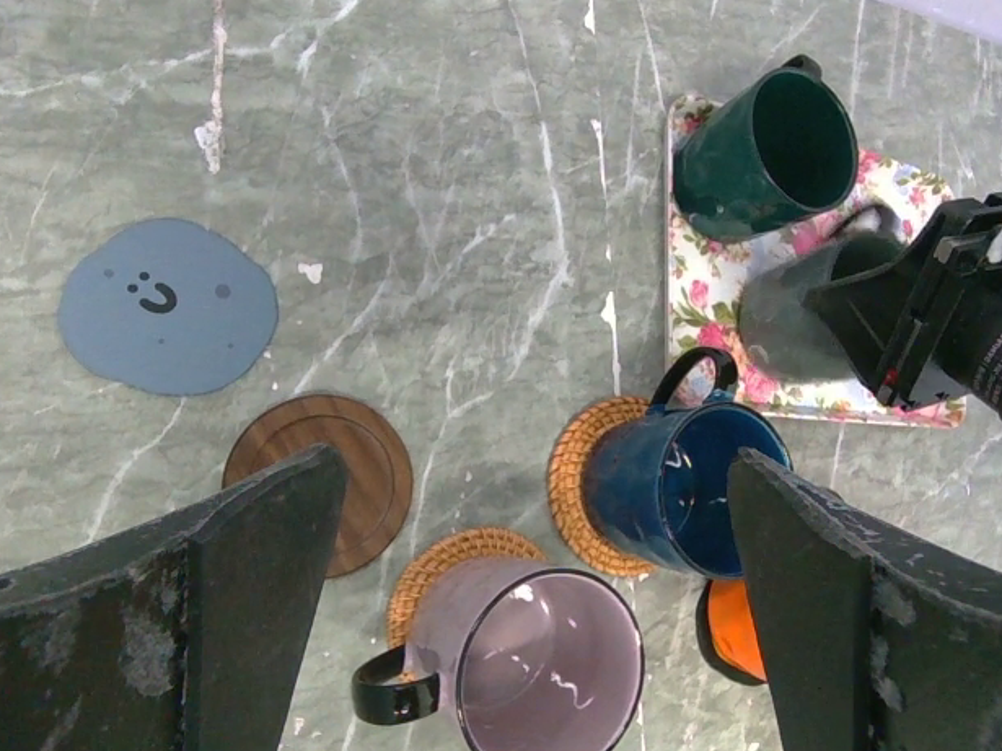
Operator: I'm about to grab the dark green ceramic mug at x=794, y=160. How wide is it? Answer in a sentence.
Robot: To grasp the dark green ceramic mug at x=794, y=160, the gripper must open about 7.9 cm.
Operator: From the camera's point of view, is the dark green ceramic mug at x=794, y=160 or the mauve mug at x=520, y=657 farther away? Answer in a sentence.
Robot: For the mauve mug at x=520, y=657 versus the dark green ceramic mug at x=794, y=160, the deeper object is the dark green ceramic mug.
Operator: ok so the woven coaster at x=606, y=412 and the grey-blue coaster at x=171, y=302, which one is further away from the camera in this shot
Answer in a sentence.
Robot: Checking the woven coaster at x=606, y=412 against the grey-blue coaster at x=171, y=302, the farther from the camera turns out to be the woven coaster.
